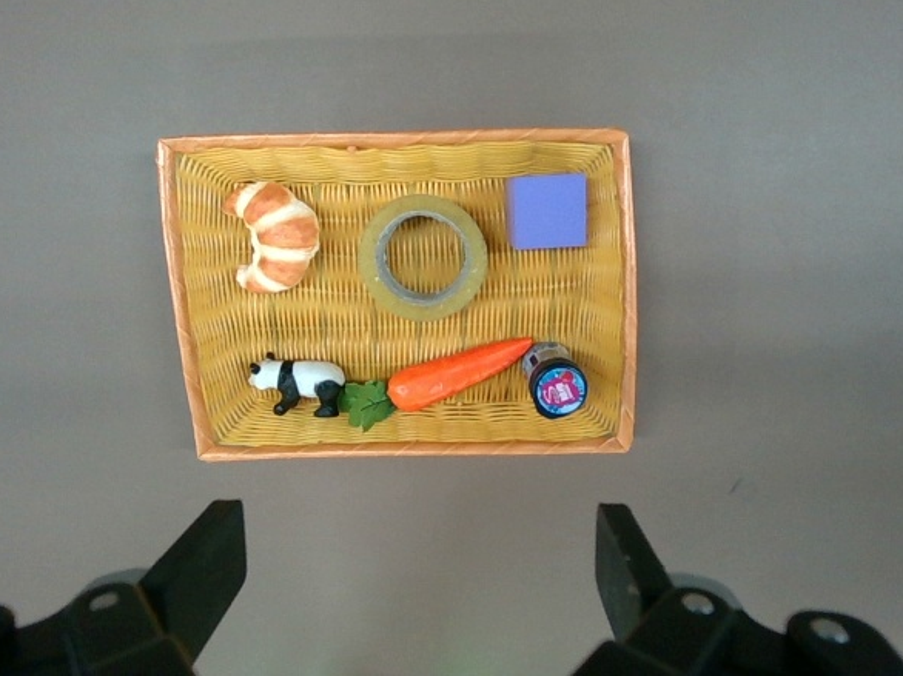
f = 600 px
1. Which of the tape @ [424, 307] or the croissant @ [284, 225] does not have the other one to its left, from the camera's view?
the croissant
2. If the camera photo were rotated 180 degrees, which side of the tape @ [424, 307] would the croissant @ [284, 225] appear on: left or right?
right
